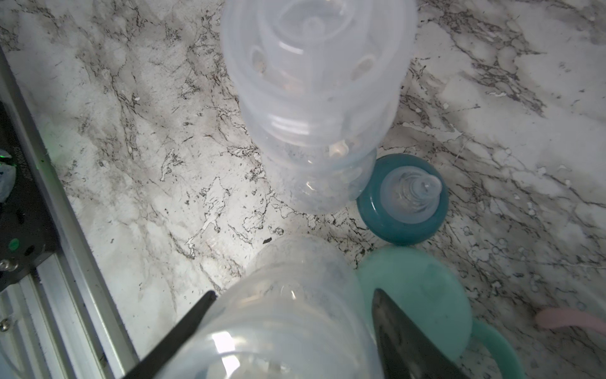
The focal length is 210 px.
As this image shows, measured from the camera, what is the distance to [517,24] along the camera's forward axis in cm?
19.8

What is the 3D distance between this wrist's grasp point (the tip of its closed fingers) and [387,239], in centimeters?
9.9

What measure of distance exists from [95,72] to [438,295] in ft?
1.24

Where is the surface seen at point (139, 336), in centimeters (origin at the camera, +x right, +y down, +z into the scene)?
(-13.2, 12.1, 18.0)

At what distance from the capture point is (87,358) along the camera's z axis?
0.595 ft

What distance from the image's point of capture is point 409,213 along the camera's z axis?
0.15 metres

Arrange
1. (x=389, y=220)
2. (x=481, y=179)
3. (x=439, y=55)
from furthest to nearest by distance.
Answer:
(x=439, y=55) > (x=481, y=179) > (x=389, y=220)

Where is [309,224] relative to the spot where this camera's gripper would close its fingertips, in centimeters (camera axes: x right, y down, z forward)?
(1.1, -1.8, 8.8)

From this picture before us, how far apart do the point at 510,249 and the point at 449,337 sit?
0.324ft

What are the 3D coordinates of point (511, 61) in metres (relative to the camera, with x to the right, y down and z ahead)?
(0.197, -0.103, 0.192)

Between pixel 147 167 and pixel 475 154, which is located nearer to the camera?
pixel 475 154

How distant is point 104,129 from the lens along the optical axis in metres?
0.23

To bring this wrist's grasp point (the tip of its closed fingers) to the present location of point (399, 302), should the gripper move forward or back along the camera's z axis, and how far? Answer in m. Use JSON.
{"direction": "forward", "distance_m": 0.028}

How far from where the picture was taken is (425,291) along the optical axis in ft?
0.40

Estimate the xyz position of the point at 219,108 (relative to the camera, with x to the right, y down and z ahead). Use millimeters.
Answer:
(-77, -71, 215)

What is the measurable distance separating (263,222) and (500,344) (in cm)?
18.0

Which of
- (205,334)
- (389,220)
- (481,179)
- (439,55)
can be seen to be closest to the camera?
(205,334)

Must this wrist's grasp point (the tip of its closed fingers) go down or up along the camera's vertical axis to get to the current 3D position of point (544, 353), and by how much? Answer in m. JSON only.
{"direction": "down", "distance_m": 0.060}

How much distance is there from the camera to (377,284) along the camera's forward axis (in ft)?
0.45

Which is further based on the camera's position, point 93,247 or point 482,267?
point 93,247

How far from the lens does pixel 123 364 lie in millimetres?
177

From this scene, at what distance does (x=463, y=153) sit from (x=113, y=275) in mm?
327

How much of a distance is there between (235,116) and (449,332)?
22.2cm

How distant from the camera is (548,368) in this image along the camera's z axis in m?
0.15

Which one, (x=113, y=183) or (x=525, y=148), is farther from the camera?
(x=113, y=183)

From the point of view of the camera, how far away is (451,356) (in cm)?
11.8

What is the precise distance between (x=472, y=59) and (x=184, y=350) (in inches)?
11.20
